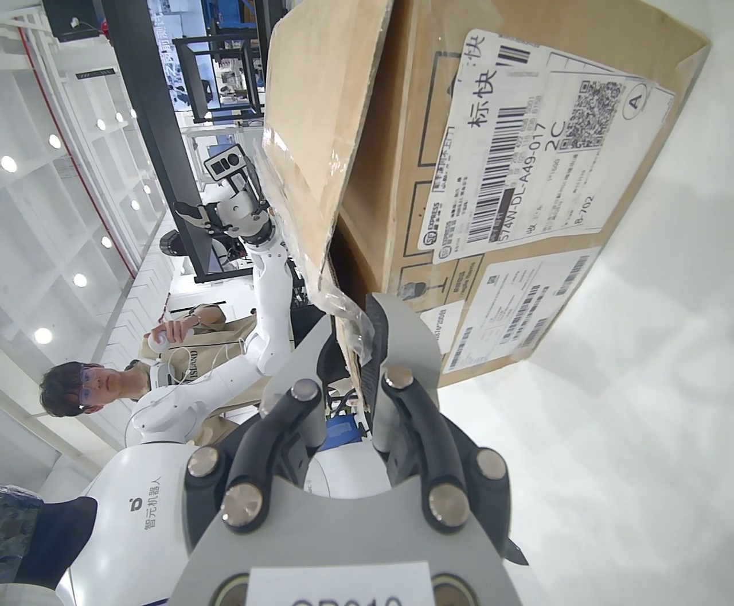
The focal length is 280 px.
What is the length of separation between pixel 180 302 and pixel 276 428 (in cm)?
535.3

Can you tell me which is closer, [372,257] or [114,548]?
[372,257]

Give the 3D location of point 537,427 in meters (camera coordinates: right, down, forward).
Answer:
(0.174, 0.118, 0.260)

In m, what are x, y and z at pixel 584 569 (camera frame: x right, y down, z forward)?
(0.209, 0.240, 0.228)

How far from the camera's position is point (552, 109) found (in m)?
0.10

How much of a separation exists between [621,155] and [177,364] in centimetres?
112.4

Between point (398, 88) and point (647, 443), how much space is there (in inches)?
9.90

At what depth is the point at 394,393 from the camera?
7.8cm

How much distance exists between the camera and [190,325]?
99.7cm

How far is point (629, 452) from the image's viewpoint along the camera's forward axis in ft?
0.59

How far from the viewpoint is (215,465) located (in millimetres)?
66

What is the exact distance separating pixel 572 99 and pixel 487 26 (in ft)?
0.17

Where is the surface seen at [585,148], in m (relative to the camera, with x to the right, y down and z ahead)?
(0.103, -0.070, 0.116)

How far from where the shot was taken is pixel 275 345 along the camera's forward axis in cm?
68.6

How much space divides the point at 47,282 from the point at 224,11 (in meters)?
3.62

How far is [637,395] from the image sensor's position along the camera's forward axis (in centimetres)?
16.8

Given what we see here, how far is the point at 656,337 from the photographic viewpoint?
0.501 feet

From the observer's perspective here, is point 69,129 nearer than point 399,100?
No

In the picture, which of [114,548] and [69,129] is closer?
[114,548]

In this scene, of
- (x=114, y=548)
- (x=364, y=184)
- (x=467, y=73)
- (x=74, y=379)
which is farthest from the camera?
(x=74, y=379)

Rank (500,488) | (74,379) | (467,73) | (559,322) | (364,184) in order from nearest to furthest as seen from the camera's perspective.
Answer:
(500,488) → (467,73) → (364,184) → (559,322) → (74,379)

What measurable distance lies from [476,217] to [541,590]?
1.388 ft

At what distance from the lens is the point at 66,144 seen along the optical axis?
11.393ft
